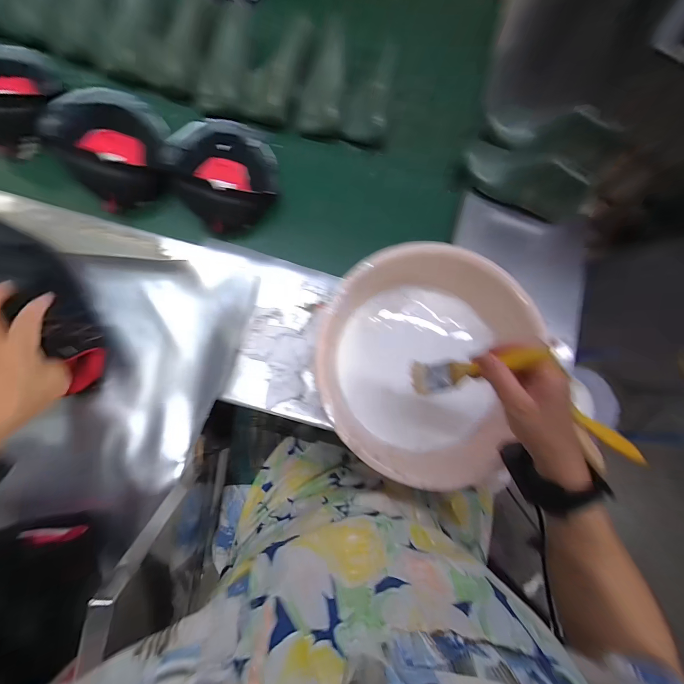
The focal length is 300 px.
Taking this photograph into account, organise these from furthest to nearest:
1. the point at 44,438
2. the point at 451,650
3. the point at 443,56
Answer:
the point at 443,56 → the point at 44,438 → the point at 451,650

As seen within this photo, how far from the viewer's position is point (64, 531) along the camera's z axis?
0.416 meters

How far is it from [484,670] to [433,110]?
0.792 metres

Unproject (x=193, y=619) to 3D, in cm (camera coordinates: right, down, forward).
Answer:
(-10.2, 19.1, 20.9)

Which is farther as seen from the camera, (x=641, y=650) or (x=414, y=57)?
(x=414, y=57)

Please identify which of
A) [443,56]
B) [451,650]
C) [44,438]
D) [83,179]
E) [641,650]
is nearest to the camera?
[451,650]

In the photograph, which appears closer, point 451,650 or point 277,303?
point 451,650

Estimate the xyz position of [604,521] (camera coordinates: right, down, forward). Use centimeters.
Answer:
(25.0, 17.2, 29.1)

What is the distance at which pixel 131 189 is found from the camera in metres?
0.524

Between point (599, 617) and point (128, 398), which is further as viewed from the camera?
point (128, 398)

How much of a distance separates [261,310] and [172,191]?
0.267 meters

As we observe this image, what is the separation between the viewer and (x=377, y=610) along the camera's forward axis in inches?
8.12

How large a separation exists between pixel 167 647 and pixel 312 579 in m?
0.094

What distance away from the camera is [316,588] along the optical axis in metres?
0.203

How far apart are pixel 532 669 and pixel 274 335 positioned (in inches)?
17.16

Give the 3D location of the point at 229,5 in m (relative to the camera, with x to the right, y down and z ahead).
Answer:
(-0.211, -0.630, 0.571)

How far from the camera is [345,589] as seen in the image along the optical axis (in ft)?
0.691

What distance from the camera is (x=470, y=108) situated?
57.0 centimetres

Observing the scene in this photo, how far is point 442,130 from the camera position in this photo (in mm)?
594

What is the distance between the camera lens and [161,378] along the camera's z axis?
47.6 centimetres

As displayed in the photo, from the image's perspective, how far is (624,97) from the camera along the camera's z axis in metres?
0.566

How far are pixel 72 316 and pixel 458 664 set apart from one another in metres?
0.549

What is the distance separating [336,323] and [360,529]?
0.242 meters
